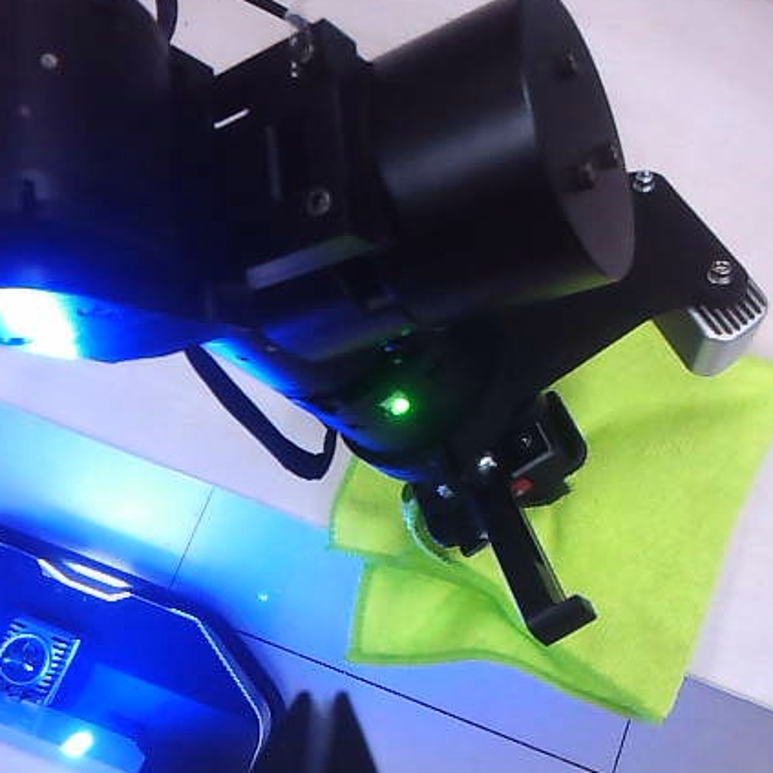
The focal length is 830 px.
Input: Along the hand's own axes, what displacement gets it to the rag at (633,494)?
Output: 10.1 cm right, 13.7 cm down, 20.7 cm forward
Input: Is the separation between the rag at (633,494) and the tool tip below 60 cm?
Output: yes
